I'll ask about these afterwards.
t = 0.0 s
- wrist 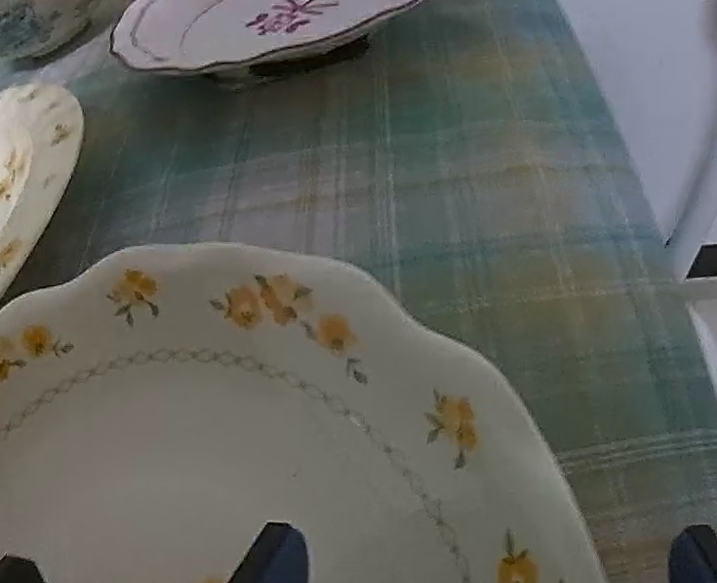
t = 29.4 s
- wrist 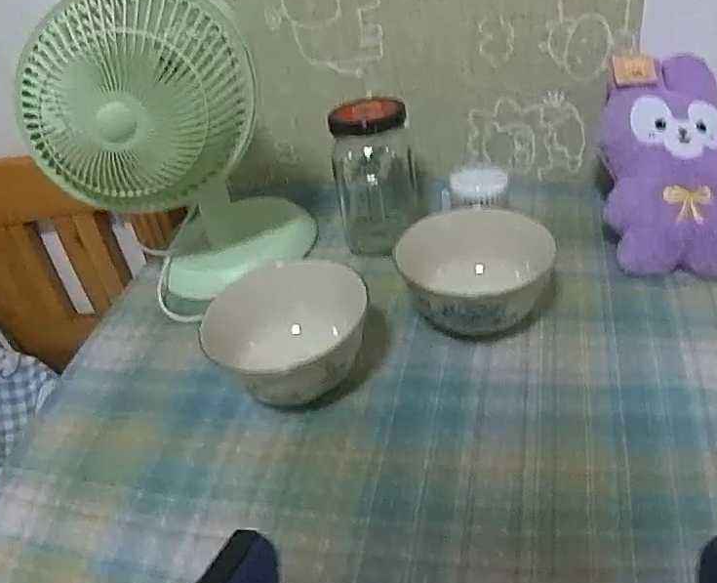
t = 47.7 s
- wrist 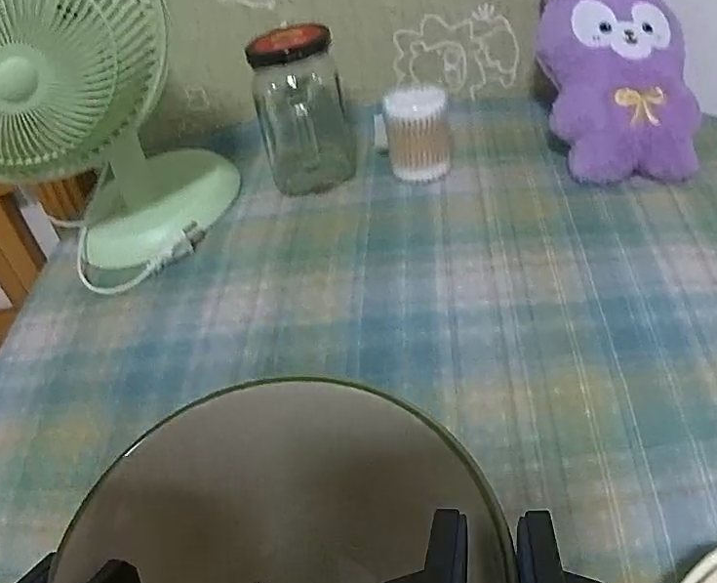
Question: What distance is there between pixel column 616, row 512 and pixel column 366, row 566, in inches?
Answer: 7.0

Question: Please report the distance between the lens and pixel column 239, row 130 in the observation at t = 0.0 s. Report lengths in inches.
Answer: 9.7

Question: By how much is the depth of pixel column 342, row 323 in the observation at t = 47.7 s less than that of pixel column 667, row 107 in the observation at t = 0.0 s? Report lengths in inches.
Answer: 10.8

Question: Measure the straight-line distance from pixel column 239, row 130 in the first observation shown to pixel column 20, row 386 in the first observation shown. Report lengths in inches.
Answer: 5.4

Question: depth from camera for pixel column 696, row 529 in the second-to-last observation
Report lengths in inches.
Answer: 11.7

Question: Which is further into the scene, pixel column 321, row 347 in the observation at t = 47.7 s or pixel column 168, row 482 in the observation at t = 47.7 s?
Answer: pixel column 321, row 347 in the observation at t = 47.7 s

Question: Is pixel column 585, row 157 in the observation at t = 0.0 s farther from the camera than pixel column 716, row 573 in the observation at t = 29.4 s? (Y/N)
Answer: Y

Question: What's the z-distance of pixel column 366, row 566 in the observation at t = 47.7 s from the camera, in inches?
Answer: 6.3

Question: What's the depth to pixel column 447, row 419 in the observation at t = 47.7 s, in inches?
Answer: 13.4

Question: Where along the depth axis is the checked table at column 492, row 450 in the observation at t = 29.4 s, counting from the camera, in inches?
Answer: 15.0

